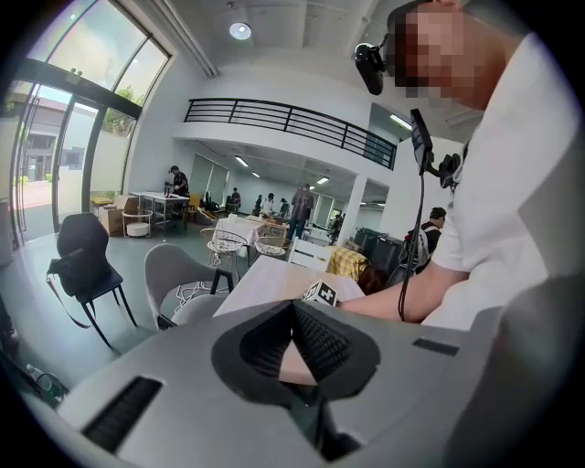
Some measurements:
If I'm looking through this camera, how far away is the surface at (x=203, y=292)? about 1.31m
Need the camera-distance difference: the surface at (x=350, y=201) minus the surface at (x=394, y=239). about 1.41m
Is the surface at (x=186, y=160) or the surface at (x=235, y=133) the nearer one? the surface at (x=235, y=133)
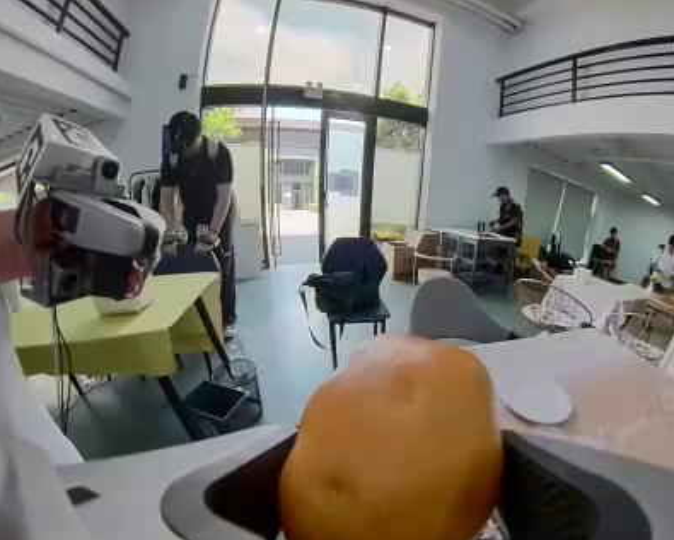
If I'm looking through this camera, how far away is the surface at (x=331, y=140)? about 4.01m
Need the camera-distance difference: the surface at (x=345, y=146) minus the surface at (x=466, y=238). about 0.93m
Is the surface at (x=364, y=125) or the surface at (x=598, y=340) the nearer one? the surface at (x=598, y=340)
